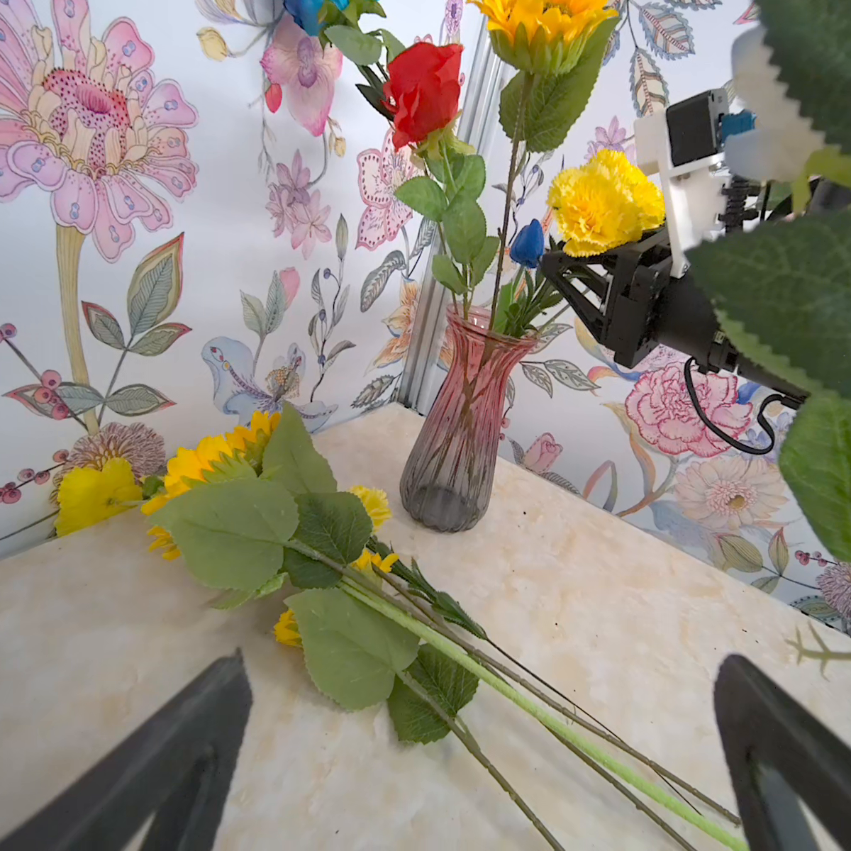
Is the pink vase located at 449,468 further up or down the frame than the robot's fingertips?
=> Up.
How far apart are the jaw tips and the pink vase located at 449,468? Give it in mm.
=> 408mm.
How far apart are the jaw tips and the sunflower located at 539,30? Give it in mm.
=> 312mm.
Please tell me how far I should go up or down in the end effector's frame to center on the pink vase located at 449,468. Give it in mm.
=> Down 186mm.
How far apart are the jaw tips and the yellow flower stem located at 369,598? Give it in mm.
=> 265mm.
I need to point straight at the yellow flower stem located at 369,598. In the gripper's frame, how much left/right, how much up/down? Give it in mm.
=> Left 81mm / down 173mm.
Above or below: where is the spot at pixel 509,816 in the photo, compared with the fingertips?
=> Below.
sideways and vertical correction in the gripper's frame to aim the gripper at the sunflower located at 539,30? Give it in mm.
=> Right 32mm / up 148mm.
